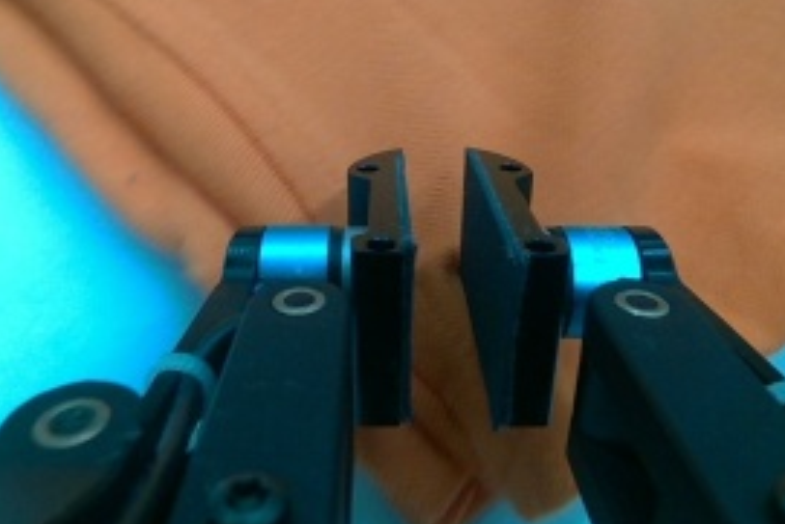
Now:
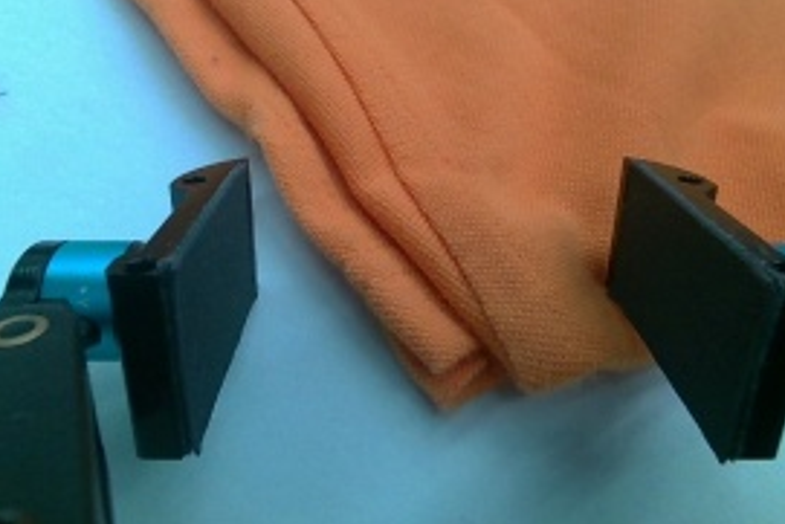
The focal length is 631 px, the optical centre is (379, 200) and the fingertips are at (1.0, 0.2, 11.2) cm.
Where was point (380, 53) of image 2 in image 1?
[317, 137]
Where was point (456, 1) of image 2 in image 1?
[389, 47]
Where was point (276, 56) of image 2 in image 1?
[205, 171]
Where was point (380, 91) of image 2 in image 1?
[325, 194]
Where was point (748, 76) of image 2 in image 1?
[697, 90]
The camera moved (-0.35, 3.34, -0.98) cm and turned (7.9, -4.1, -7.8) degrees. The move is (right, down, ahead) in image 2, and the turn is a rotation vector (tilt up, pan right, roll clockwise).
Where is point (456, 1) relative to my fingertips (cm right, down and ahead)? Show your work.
In image 1: (389, 47)
Lens distortion: small
Without the rotation = (389, 47) rotated by (-7.9, 4.1, 7.8) degrees = (448, 142)
Shift in y = 142 - 1 = 141 px
Pixels from centre = 142 - 200 = -58 px
Depth = (focal length · move down - pixels from centre · move ahead) / shift = (631 · 3.34 - (-58) · (-0.98)) / 141 = (2107.54 - 56.84) / 141 = 2050.7 / 141 = 14.5 cm
Right of the camera = (x - centre x) · depth / focal length = (456 - 379) · 14.5 / 631 = 1.8 cm
Down from the camera = (y - centre y) · depth / focal length = (1 - 200) · 14.5 / 631 = -4.6 cm
From the fingertips = (right, down, depth) - fingertips = (1.8, -4.6, 14.5) - (1.0, 0.2, 11.2) = (0.8, -4.8, 3.3) cm
Is that point where the fingertips would close? no
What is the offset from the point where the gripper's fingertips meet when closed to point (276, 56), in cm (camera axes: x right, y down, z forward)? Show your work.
In image 1: (205, 171)
Lens distortion: small
Without the rotation = (205, 171) rotated by (-7.9, 4.1, 7.8) degrees = (252, 238)
Shift in y = 238 - 56 = 182 px
Pixels from centre = 238 - 200 = 38 px
Depth = (focal length · move down - pixels from centre · move ahead) / shift = (631 · 3.34 - 38 · (-0.98)) / 182 = (2107.54 - (-37.24)) / 182 = 2144.78 / 182 = 11.8 cm
Right of the camera = (x - centre x) · depth / focal length = (276 - 379) · 11.8 / 631 = -1.9 cm
Down from the camera = (y - centre y) · depth / focal length = (56 - 200) · 11.8 / 631 = -2.7 cm
From the fingertips = (right, down, depth) - fingertips = (-1.9, -2.7, 11.8) - (1.0, 0.2, 11.2) = (-2.9, -2.9, 0.6) cm
Is that point where the fingertips would close? no
